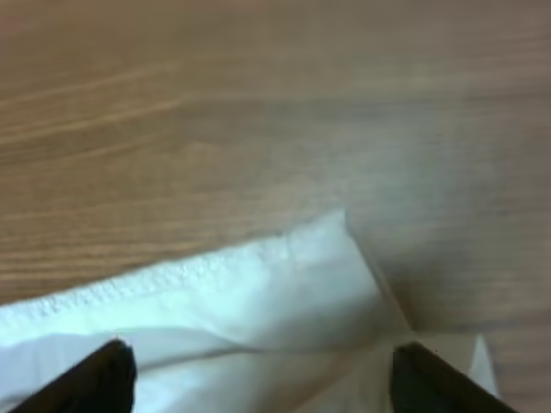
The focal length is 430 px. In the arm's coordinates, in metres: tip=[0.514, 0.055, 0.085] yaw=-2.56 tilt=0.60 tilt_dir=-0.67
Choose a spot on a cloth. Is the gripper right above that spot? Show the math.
Cloth: pixel (260, 323)
Spot straight below the gripper: (305, 318)
Gap right in the picture: about -0.019 m
Gap up in the picture: about -0.002 m
Picture right, in the arm's axes = (cos(yaw), sin(yaw)) = (cos(-2.56), sin(-2.56)) = (-0.836, -0.549)
Picture up, in the arm's axes = (-sin(yaw), cos(yaw)) = (0.549, -0.836)
Move = gap right * picture right + gap up * picture up = -0.019 * (-0.836, -0.549) + (-0.002) * (0.549, -0.836) = (0.015, 0.012) m
New position = tip + move = (0.514, 0.055) + (0.015, 0.012) = (0.529, 0.067) m
Distance to move = sqrt(0.015^2 + 0.012^2) = 0.019 m
Lined up (within 0.02 m)? 0.019 < 0.02, so yes
